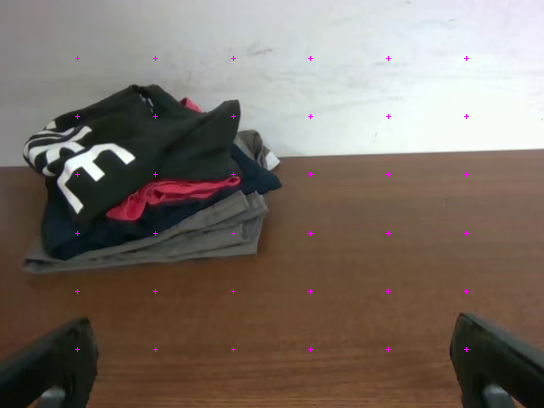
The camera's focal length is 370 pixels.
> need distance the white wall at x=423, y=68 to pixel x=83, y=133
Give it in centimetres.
48.6 cm
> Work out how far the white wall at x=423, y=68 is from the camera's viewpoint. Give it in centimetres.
55.7 cm
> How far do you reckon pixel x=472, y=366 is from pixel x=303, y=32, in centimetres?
53.7 cm
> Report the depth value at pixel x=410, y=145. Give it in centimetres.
62.1 cm
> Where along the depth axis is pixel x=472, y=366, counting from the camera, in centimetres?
8.5 cm
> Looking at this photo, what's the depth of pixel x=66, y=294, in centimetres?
36.3 cm
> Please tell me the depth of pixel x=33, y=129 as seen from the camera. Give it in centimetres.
62.3 cm
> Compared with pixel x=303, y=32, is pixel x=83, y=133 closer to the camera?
Yes
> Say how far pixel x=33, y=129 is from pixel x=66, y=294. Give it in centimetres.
39.3 cm
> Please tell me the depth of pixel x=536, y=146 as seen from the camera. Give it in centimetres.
61.5 cm
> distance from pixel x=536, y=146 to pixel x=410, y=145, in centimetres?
21.5 cm
